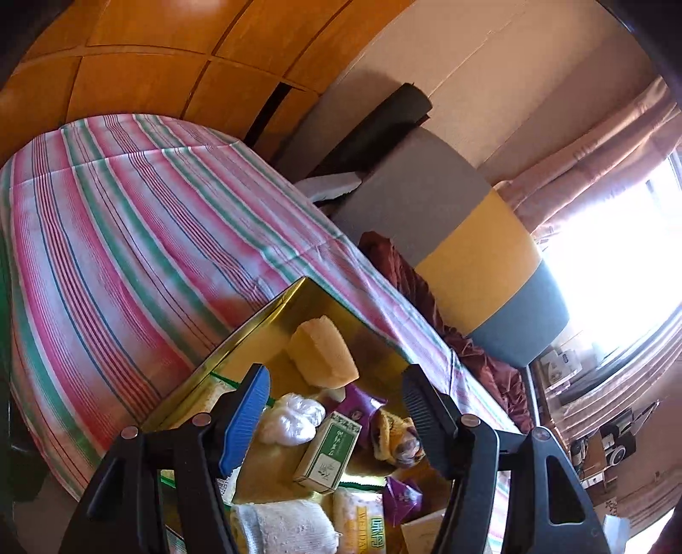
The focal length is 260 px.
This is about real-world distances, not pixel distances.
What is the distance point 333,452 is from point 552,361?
1.598 m

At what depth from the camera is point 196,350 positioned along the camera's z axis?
0.702 ft

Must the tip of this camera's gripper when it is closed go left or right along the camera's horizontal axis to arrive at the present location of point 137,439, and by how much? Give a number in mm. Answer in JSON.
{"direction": "left", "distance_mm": 64}

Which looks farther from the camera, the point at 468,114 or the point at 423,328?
the point at 468,114

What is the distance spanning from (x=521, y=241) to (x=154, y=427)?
3.844 ft

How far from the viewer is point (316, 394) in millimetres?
263

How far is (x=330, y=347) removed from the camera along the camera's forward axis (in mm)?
241

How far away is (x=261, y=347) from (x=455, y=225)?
87.6 cm

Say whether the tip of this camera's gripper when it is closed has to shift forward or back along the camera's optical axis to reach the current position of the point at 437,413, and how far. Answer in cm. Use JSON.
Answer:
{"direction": "back", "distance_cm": 5.0}

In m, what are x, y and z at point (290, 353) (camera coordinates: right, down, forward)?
(-0.048, 0.059, 0.268)

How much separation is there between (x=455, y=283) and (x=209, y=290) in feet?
2.990

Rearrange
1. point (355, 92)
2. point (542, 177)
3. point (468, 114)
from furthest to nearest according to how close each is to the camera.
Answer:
1. point (355, 92)
2. point (468, 114)
3. point (542, 177)

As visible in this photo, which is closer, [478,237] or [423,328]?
[423,328]

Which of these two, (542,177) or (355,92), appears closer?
(542,177)

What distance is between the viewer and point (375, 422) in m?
0.249

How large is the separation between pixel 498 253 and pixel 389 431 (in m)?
0.910

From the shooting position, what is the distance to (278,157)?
1189mm

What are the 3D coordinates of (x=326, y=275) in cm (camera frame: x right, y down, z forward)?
(-1.4, -3.3, 40.3)

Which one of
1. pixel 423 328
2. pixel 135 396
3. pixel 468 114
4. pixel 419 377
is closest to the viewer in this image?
pixel 419 377

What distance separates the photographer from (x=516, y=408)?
0.716 metres

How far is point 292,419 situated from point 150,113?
75.8 cm

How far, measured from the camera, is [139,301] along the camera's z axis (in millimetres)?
200

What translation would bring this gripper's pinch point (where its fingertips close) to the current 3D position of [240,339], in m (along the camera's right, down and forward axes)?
(-0.088, 0.004, 0.099)

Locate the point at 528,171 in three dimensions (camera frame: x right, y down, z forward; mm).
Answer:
(844, -550, 824)

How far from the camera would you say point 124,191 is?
247 millimetres

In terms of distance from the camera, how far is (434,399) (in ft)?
0.287

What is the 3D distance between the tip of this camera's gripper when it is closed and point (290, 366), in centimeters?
14.9
